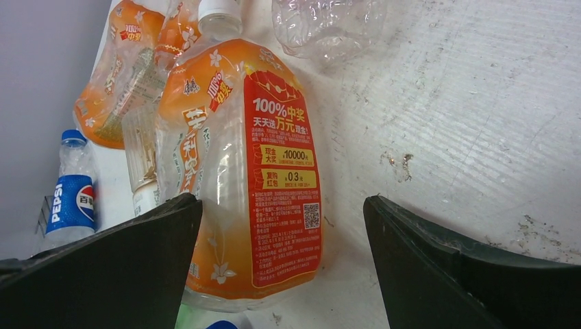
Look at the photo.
Prompt: What is the lateral distance, with direction, from the gripper tips to the blue label (cm)? Positive means right.
Response: -28.2

Prompt: How far in the gripper's pointing direction does the blue label lie beyond the fingertips (cm)?
Response: 11.9

